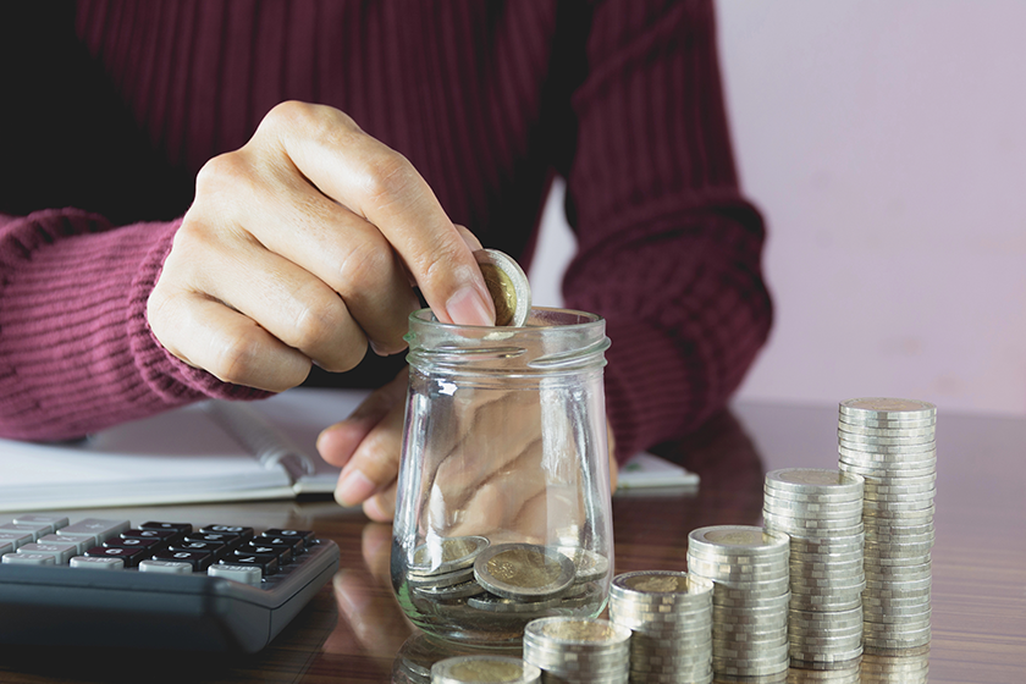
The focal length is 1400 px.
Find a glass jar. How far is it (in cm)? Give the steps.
Location: (503, 476)
Edges: (489, 645), (535, 308)
Size in the image = sqrt((535 - 489)^2 + (645 - 308)^2) = 340 px
Real size: about 9.0 cm
Depth = focal length * real size / size in the image = 1400 * 9.0 / 340 = 37.1 cm
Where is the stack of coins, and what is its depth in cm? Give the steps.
Location: (894, 516)
Edges: (887, 398), (902, 652)
Size in the image = sqrt((902 - 887)^2 + (652 - 398)^2) = 254 px
Real size: about 6.7 cm
Depth = focal length * real size / size in the image = 1400 * 6.7 / 254 = 36.9 cm
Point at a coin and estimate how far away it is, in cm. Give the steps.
Location: (524, 572)
Edges: (474, 567), (574, 575)
Size in the image = sqrt((574 - 474)^2 + (575 - 567)^2) = 100 px
Real size: about 2.6 cm
Depth = focal length * real size / size in the image = 1400 * 2.6 / 100 = 36.4 cm
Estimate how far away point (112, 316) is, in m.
0.529
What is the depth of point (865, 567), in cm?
37.0
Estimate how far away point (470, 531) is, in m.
0.369
